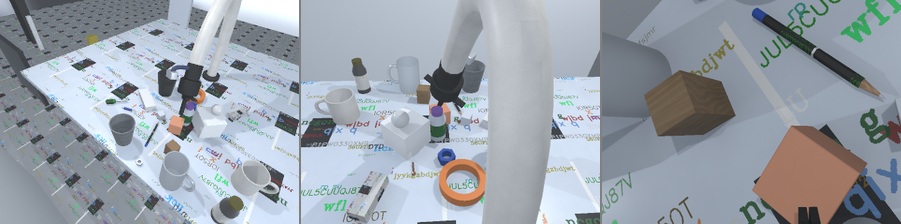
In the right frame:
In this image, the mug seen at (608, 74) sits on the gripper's left.
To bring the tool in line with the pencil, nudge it right.
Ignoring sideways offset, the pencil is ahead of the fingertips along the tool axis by 3.3 in.
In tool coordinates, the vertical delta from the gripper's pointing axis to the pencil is 3.3 in up.
